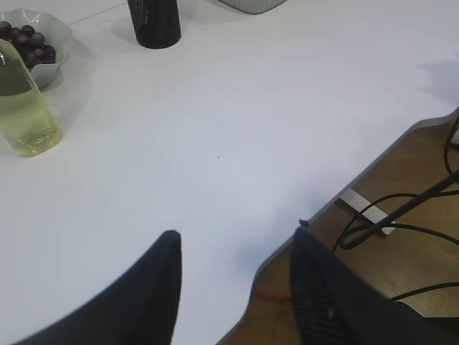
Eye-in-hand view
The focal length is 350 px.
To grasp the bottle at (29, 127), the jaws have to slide left.
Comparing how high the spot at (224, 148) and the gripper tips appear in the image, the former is higher.
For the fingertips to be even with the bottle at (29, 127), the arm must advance 0.316 meters.
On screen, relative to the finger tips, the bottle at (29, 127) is higher.
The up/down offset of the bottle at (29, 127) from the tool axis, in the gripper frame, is 0.045 meters down.
